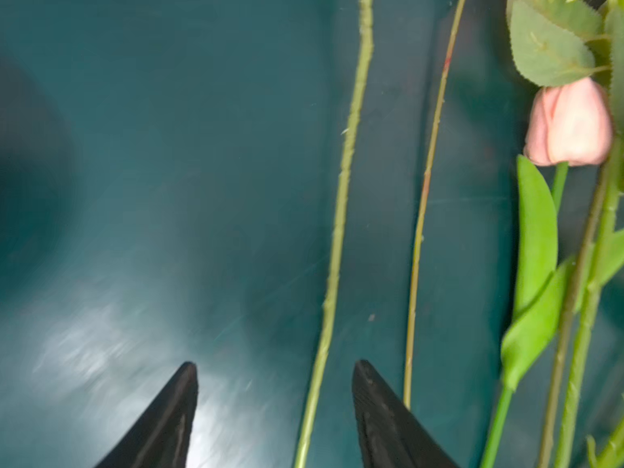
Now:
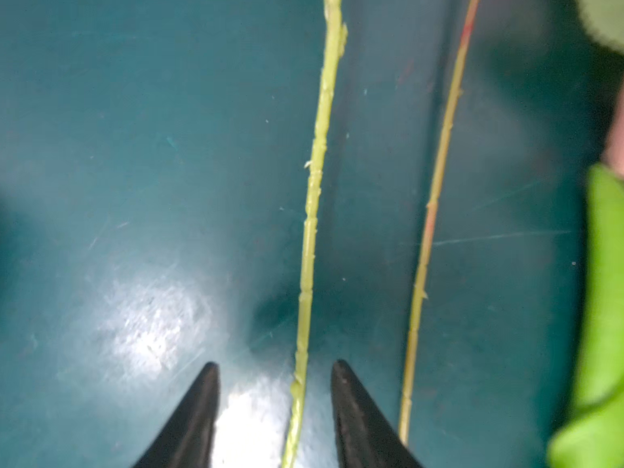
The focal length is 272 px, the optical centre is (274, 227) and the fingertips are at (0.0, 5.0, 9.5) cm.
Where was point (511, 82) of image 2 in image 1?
[467, 101]
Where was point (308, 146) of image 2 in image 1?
[346, 118]
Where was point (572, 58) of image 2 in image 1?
[503, 90]
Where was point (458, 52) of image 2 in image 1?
[442, 74]
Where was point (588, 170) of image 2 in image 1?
[515, 159]
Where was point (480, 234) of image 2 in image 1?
[455, 197]
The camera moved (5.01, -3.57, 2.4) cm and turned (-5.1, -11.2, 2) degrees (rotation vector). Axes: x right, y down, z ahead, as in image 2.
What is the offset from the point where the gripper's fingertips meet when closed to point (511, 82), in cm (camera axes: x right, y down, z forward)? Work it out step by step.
In image 1: (467, 101)
Lens distortion: small
Corrected for the turn = (467, 101) rotated by (5.1, 11.2, -2) degrees = (569, 33)
Parallax in x = 569 - 511 = 58 px
Pixels from centre = 569 - 274 = 295 px
Depth = (focal length · move right - pixels from centre · move ahead) / parallax = (272 · 5.01 - 295 · 2.4) / 58 = (1362.72 - 708) / 58 = 654.72 / 58 = 11.3 cm
Right of the camera ≈ 9.9 cm
Down from the camera ≈ -5.7 cm
From the fingertips = (right, down, depth) - fingertips = (9.9, -5.7, 11.3) - (0.0, 5.0, 9.5) = (9.9, -10.7, 1.8) cm
If I closed now, would that point be between the fingertips? no
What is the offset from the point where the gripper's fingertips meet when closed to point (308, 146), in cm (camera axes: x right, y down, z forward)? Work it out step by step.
In image 1: (346, 118)
Lens distortion: small
Corrected for the turn = (346, 118) rotated by (5.1, 11.2, -2) degrees = (407, 75)
Parallax in x = 407 - 308 = 99 px
Pixels from centre = 407 - 274 = 133 px
Depth = (focal length · move right - pixels from centre · move ahead) / parallax = (272 · 5.01 - 133 · 2.4) / 99 = (1362.72 - 319.2) / 99 = 1043.52 / 99 = 10.5 cm
Right of the camera ≈ 1.3 cm
Down from the camera ≈ -2.9 cm
From the fingertips = (right, down, depth) - fingertips = (1.3, -2.9, 10.5) - (0.0, 5.0, 9.5) = (1.3, -7.9, 1.0) cm
If I closed now, would that point be between the fingertips? no
